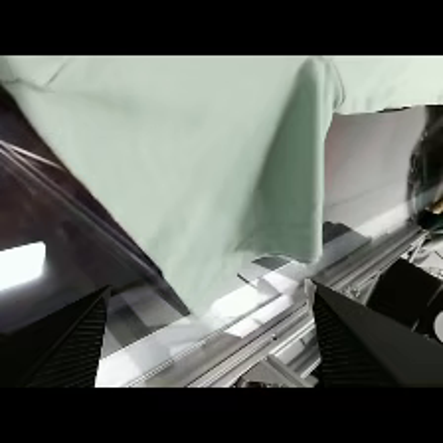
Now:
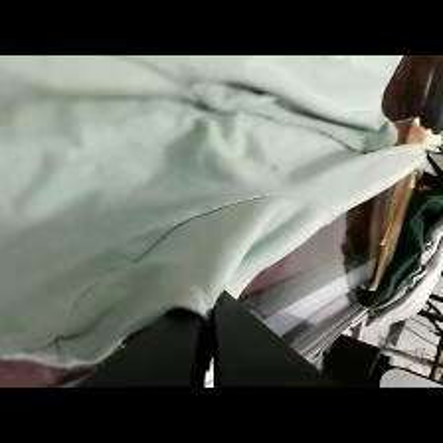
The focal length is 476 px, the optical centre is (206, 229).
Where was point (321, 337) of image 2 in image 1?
[379, 257]
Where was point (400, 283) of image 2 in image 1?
out of view
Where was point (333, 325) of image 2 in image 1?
[392, 245]
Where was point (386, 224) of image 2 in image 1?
out of view
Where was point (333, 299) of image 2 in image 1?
[402, 219]
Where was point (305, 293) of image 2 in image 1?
[380, 211]
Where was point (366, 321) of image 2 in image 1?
[422, 243]
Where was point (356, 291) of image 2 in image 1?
[422, 212]
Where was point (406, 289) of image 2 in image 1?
out of view
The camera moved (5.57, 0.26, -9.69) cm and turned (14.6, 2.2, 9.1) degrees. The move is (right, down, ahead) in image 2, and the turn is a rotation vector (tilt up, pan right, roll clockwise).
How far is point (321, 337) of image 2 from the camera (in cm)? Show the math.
In image 1: (379, 257)
Lens distortion: small
Corrected for the turn = (379, 257) rotated by (-14.6, -2.2, -9.1) degrees = (377, 354)
Disparity in x = 377 - 321 = 56 px
Pixels from centre = 377 - 206 = 171 px
Depth = (focal length * move right - pixels from centre * move ahead) / disparity = (476 * 5.57 - 171 * (-9.69)) / 56 = (2651.32 - (-1656.99)) / 56 = 4308.31 / 56 = 76.9 cm
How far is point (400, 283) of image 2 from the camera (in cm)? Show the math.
In image 1: out of view, so can't triangulate
Depth by eye ≈ 95.8 cm
